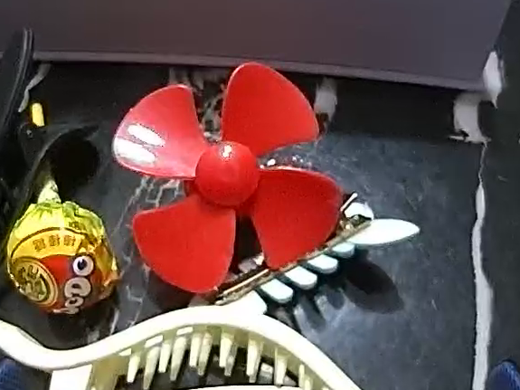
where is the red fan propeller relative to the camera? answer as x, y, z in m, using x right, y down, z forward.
(-0.007, -0.003, 0.122)

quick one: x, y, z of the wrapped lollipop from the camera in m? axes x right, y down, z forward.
(-0.043, 0.014, 0.115)

